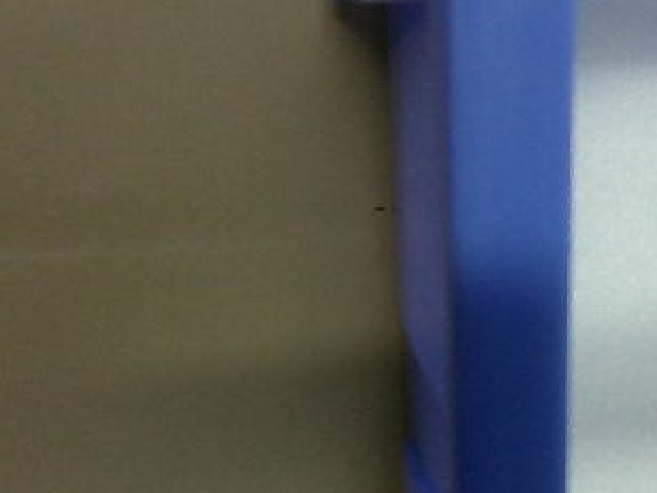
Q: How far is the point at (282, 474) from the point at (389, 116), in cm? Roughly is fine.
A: That's roughly 9 cm.
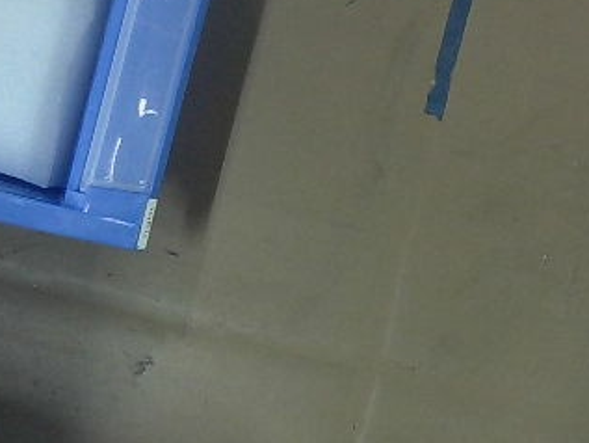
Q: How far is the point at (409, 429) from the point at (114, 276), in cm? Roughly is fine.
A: That's roughly 18 cm.
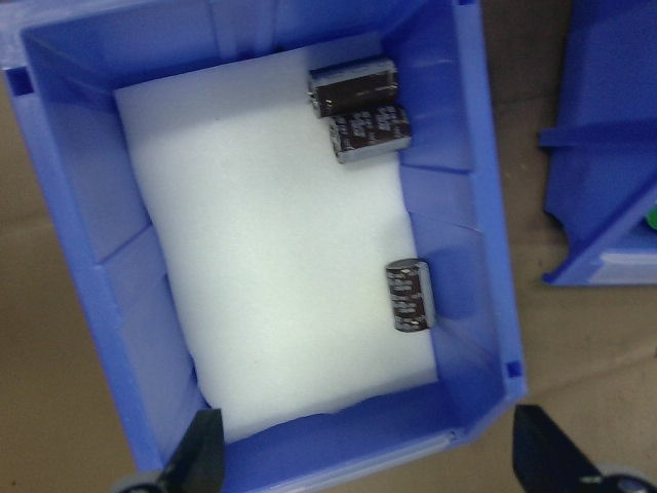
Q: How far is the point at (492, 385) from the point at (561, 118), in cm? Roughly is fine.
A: That's roughly 22 cm.
